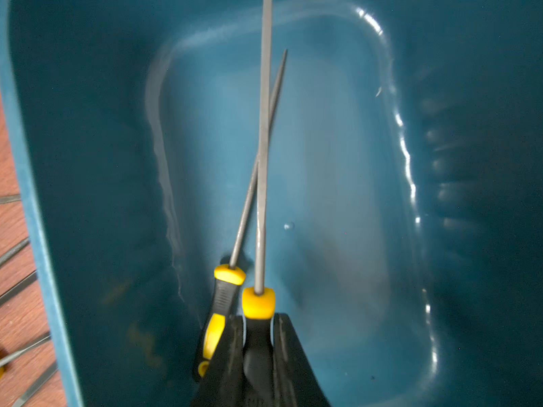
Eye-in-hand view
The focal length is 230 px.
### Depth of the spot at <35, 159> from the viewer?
68 millimetres

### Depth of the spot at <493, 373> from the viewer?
106 millimetres

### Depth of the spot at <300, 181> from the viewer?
126 millimetres

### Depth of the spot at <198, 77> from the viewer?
122 millimetres

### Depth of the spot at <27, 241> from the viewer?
135 millimetres

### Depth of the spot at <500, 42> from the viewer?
77 millimetres

